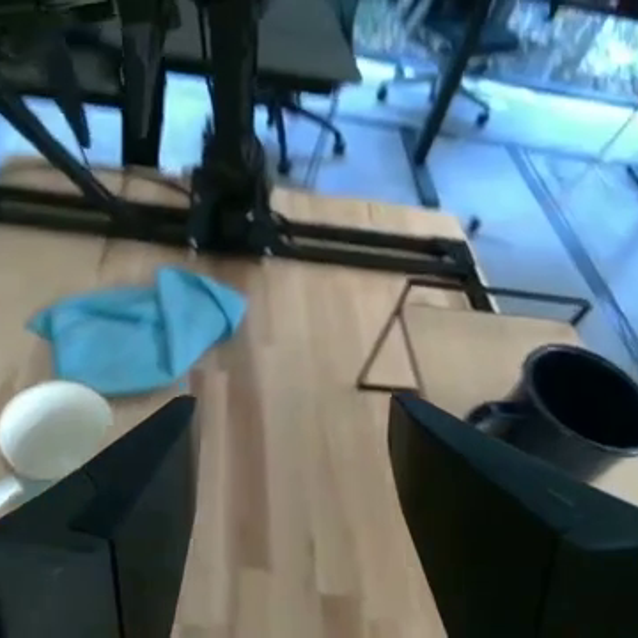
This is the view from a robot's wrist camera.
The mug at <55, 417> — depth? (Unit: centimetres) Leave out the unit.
50.7
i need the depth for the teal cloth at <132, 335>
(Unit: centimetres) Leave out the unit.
68.2
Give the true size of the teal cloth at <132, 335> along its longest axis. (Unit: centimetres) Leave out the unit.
24.7
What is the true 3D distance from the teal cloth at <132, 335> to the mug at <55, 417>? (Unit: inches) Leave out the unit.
7.5
